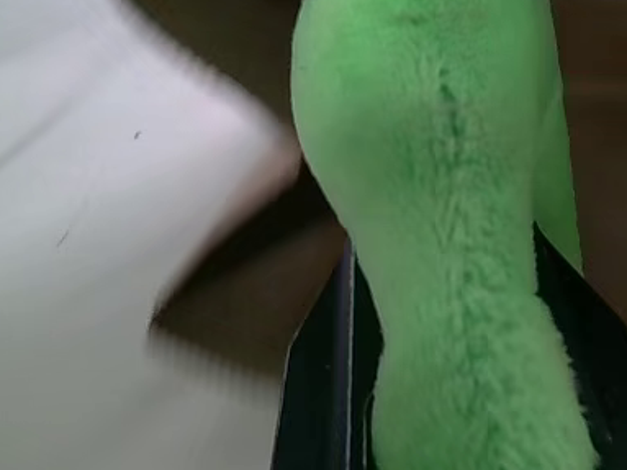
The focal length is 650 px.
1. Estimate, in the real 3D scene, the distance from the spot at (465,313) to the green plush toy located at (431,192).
Approximately 12 mm.
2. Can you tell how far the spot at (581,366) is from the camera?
Close to 63 mm.
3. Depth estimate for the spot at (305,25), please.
79 mm or so.
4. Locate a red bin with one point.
I don't see a red bin.
